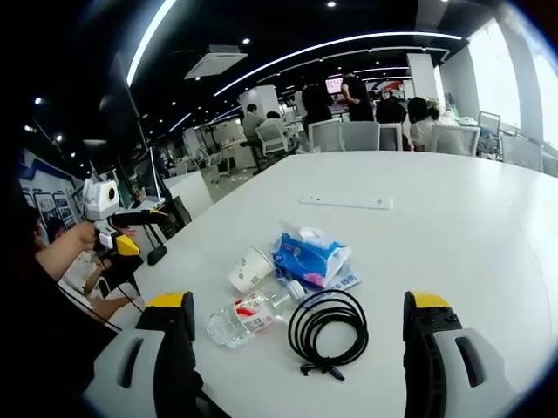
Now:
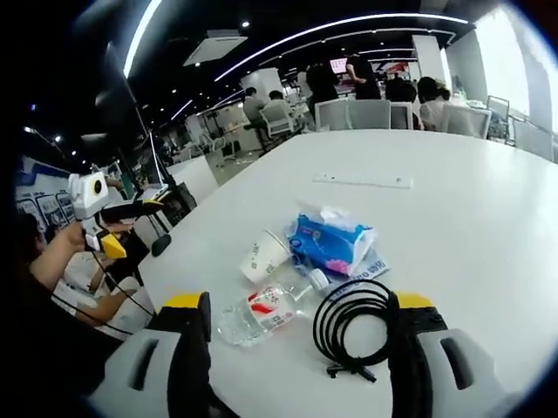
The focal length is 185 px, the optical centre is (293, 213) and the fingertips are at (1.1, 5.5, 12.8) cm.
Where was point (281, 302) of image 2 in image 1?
[262, 307]
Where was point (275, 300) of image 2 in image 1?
[257, 304]
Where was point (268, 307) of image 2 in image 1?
[250, 311]
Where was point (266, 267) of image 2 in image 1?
[251, 279]
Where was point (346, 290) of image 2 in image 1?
[319, 299]
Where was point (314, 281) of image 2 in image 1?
[292, 291]
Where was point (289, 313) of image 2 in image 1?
[268, 316]
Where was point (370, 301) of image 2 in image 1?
[340, 310]
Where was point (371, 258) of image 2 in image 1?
[345, 272]
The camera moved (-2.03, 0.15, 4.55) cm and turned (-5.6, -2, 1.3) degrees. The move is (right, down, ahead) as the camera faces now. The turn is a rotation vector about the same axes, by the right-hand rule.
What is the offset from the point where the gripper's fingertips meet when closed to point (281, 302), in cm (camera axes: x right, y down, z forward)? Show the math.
Same point in image 1: (262, 307)
Lens distortion: too large to triangulate
Estimated depth ≈ 22.2 cm
Right of the camera ≈ -1.6 cm
Down from the camera ≈ 11.8 cm
From the fingertips = (right, down, depth) − fingertips = (-1.6, 11.8, 22.2) − (1.1, 5.5, 12.8) = (-2.7, 6.3, 9.4) cm
If I closed now, would that point be between the fingertips? no
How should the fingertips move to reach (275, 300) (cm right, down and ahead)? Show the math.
Same point in image 1: (257, 304)
Lens distortion: too large to triangulate
Estimated depth ≈ 22.3 cm
Right of the camera ≈ -2.3 cm
Down from the camera ≈ 11.4 cm
From the fingertips = (right, down, depth) − fingertips = (-2.3, 11.4, 22.3) − (1.1, 5.5, 12.8) = (-3.4, 5.9, 9.5) cm
If I closed now, would that point be between the fingertips? no
